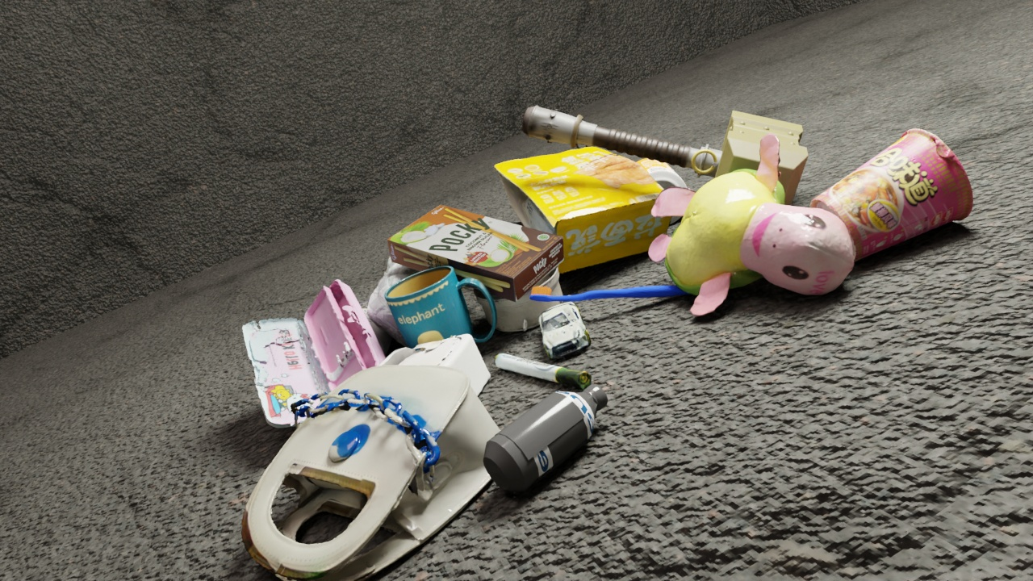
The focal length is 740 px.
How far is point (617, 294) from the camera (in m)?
0.788
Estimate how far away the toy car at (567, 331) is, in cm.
78.2
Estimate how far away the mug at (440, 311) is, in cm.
82.9
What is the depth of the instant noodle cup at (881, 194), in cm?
69.4
